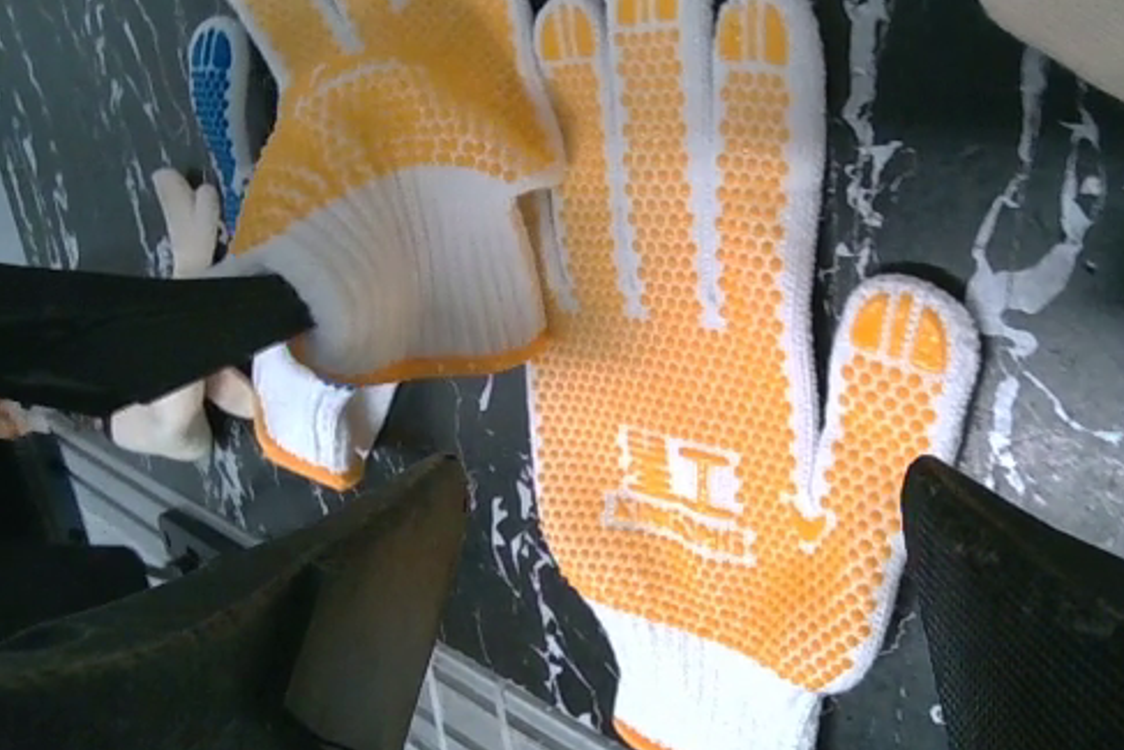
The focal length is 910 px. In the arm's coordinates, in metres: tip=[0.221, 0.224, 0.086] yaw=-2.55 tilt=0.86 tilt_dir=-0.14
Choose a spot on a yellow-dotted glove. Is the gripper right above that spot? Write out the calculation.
Yellow-dotted glove: pixel (725, 529)
Where the gripper would land: (881, 373)
Gap right in the image ~ -0.043 m
Gap up in the image ~ -0.055 m
Image right, in the arm's axes = (cos(yaw), sin(yaw)) = (cos(-2.55), sin(-2.55)) = (-0.830, -0.558)
Image up, in the arm's axes = (-sin(yaw), cos(yaw)) = (0.558, -0.830)
Move = gap right * image right + gap up * image up = -0.043 * (-0.830, -0.558) + (-0.055) * (0.558, -0.830) = (0.005, 0.070) m
Target = tip + move = (0.221, 0.224) + (0.005, 0.070) = (0.226, 0.294) m
Length of the move = sqrt(0.005**2 + 0.070**2) = 0.070 m
Lined up (within 0.02 m)? 0.070 >= 0.02, so no
